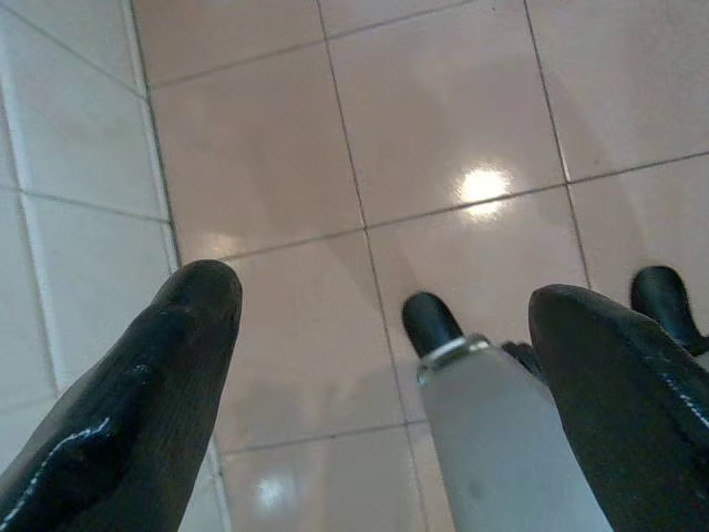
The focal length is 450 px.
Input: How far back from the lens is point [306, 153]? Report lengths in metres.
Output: 0.682
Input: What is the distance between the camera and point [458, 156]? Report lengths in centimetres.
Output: 65.0
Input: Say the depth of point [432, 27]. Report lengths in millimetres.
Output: 661
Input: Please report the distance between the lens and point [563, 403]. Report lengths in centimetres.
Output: 9.1
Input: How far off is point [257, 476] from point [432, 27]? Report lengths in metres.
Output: 0.727
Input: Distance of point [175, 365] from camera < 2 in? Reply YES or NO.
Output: NO
